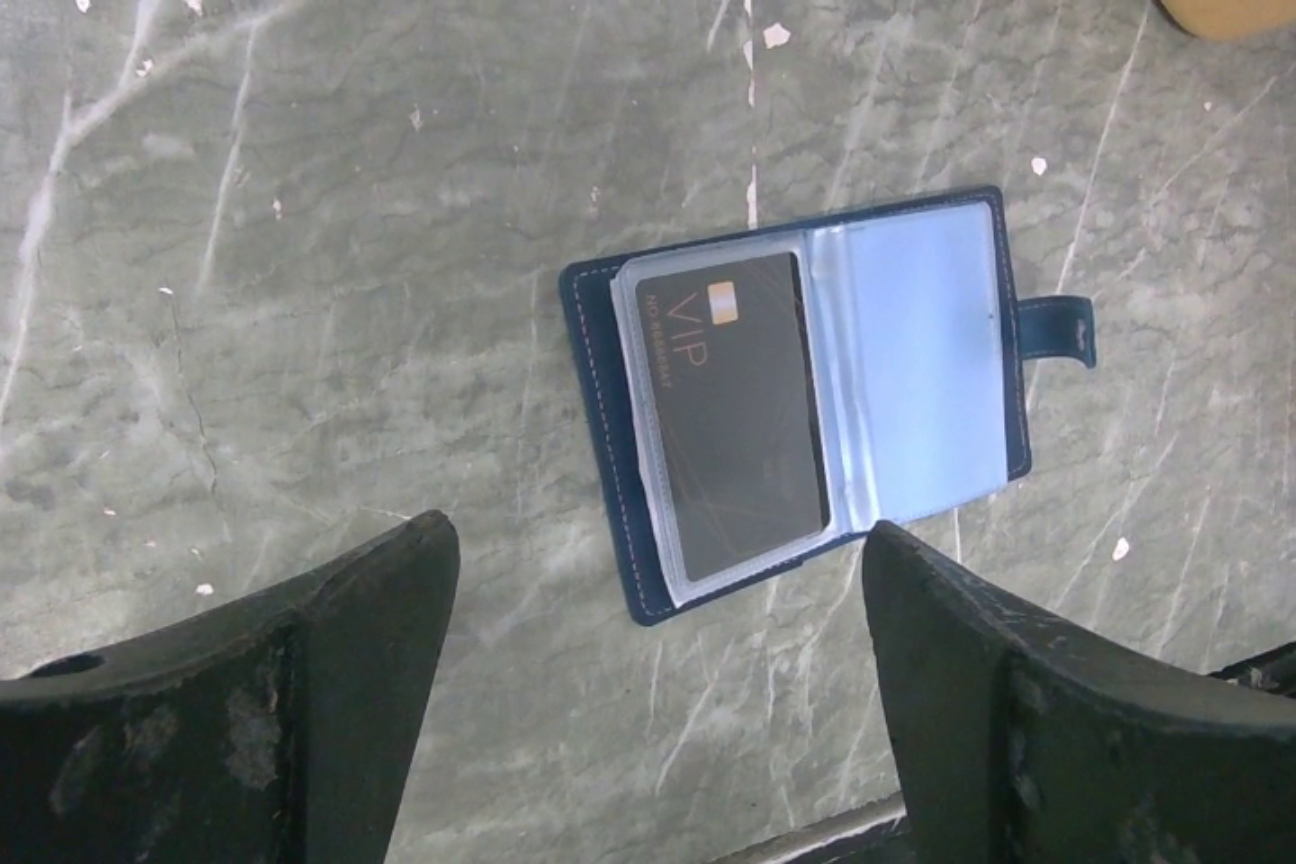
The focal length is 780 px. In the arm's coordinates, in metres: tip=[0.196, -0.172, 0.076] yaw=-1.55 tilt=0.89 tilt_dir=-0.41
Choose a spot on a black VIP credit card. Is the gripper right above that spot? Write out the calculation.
Black VIP credit card: pixel (720, 314)
Spot straight below the gripper: (549, 476)
Offset right in the image ≈ 0.045 m
Offset up in the image ≈ 0.044 m
Image right, in the arm's axes = (cos(yaw), sin(yaw)) = (cos(-1.55), sin(-1.55)) = (0.021, -1.000)
Image up, in the arm's axes = (-sin(yaw), cos(yaw)) = (1.000, 0.021)
Move = offset right × image right + offset up × image up = 0.045 × (0.021, -1.000) + 0.044 × (1.000, 0.021) = (0.045, -0.044) m
Target = tip + move = (0.196, -0.172) + (0.045, -0.044) = (0.241, -0.216) m
Length of the move = √(0.045² + (-0.044)²) = 0.063 m
Lined up (within 0.02 m)? 0.063 ≥ 0.02, so no
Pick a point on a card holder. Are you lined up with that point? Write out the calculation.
Card holder: pixel (906, 332)
Spot straight below the gripper: (549, 476)
Offset right in the image ≈ 0.110 m
Offset up in the image ≈ 0.041 m
Image right, in the arm's axes = (cos(yaw), sin(yaw)) = (cos(-1.55), sin(-1.55)) = (0.021, -1.000)
Image up, in the arm's axes = (-sin(yaw), cos(yaw)) = (1.000, 0.021)
Move = offset right × image right + offset up × image up = 0.110 × (0.021, -1.000) + 0.041 × (1.000, 0.021) = (0.043, -0.109) m
Target = tip + move = (0.196, -0.172) + (0.043, -0.109) = (0.239, -0.281) m
Length of the move = √(0.043² + (-0.109)²) = 0.117 m
Lined up (within 0.02 m)? 0.117 ≥ 0.02, so no
